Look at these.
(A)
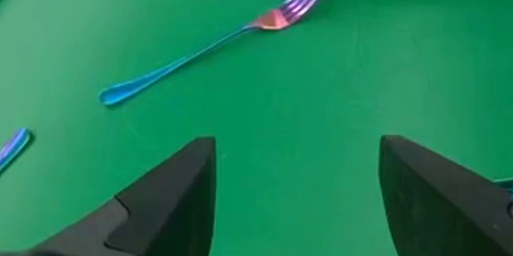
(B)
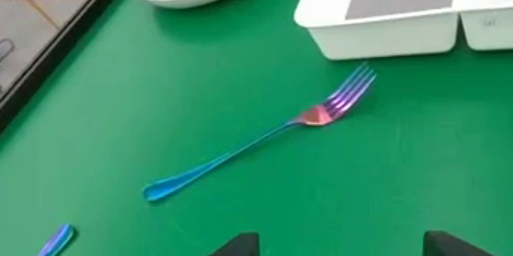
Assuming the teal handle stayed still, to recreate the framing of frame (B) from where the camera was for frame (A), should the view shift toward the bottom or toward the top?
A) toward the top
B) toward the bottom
A)
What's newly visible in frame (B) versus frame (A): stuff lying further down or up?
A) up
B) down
A)
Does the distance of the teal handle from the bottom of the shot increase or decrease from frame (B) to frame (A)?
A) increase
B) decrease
A)
